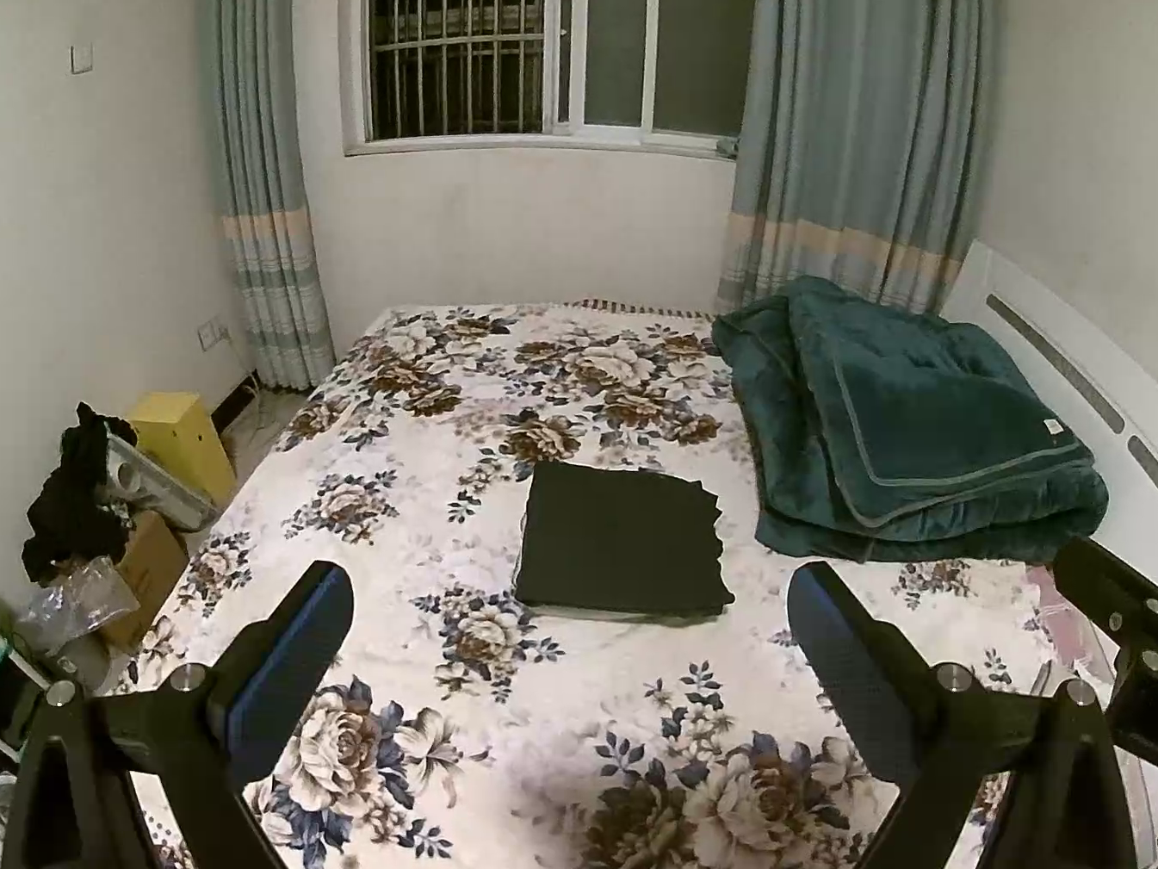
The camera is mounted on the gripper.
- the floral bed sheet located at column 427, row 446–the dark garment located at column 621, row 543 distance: 48.3 centimeters
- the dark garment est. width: 30.3 centimeters
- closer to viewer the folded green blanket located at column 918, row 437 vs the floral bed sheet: the folded green blanket
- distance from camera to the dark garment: 76.8 centimeters
